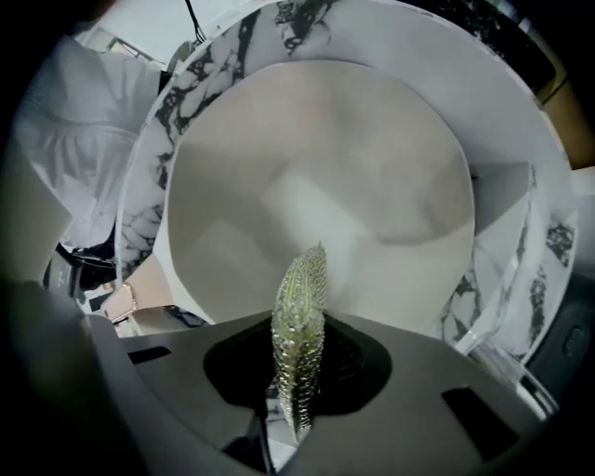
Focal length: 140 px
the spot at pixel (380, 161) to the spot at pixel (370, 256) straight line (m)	0.128
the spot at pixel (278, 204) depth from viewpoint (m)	0.208
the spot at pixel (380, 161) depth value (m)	0.151
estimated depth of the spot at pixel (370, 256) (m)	0.186
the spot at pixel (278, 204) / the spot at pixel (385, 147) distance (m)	0.166
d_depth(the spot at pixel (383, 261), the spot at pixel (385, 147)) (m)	0.039
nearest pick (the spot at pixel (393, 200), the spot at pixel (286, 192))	spot at pixel (393, 200)
